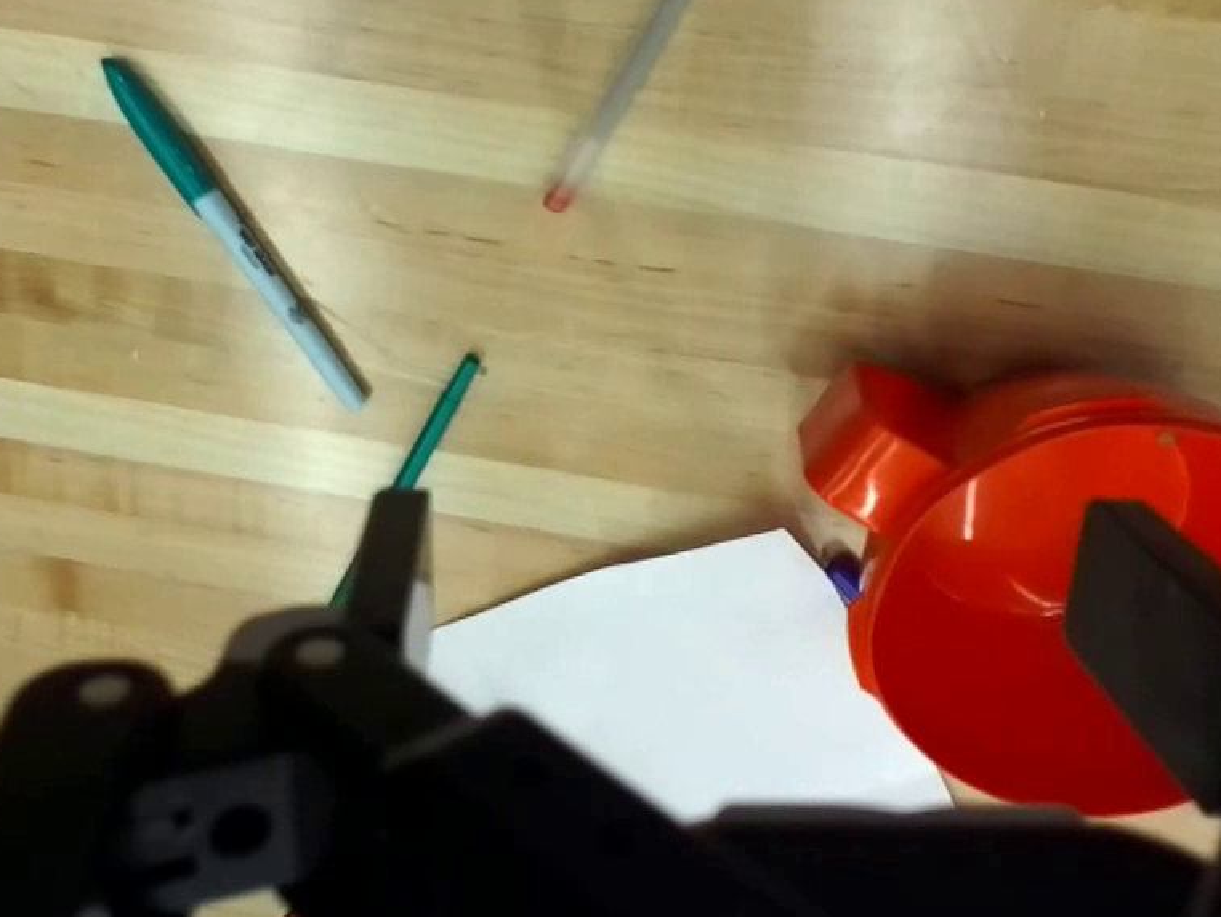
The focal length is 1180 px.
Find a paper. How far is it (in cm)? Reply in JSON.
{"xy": [672, 656], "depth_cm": 45.9}
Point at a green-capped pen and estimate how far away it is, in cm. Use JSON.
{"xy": [151, 122], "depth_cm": 39.4}
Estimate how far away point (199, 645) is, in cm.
49.4
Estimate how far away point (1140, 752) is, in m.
0.379
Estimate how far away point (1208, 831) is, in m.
0.459
